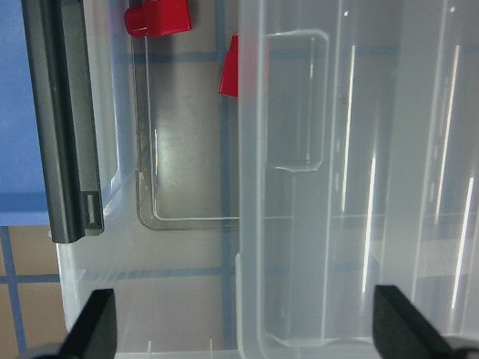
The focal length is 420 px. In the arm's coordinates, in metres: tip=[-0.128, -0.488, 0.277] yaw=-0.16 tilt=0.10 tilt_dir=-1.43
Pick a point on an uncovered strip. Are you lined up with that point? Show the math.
Uncovered strip: pixel (188, 143)
Spot straight below the gripper: (214, 144)
Error right in the image ≈ -0.026 m
Error up in the image ≈ 0.001 m
Image right, in the arm's axes = (cos(yaw), sin(yaw)) = (cos(-0.16), sin(-0.16)) = (0.987, -0.159)
Image up, in the arm's axes = (-sin(yaw), cos(yaw)) = (0.159, 0.987)
Move = error right × image right + error up × image up = -0.026 × (0.987, -0.159) + 0.001 × (0.159, 0.987) = (-0.026, 0.005) m
New position = tip + move = (-0.128, -0.488) + (-0.026, 0.005) = (-0.154, -0.483) m
Length of the move = √((-0.026)² + 0.005²) = 0.026 m
Lined up (within 0.02 m)? 0.026 ≥ 0.02, so no
